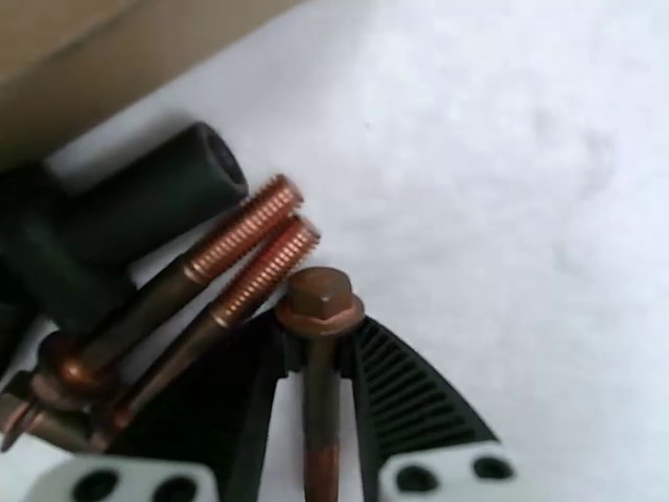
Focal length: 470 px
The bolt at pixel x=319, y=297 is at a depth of 107 mm.
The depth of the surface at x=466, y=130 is 103 mm.
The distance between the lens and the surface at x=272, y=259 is 110 mm.
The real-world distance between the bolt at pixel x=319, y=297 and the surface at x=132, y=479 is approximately 50 mm.
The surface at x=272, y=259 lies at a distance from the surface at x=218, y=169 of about 26 mm.
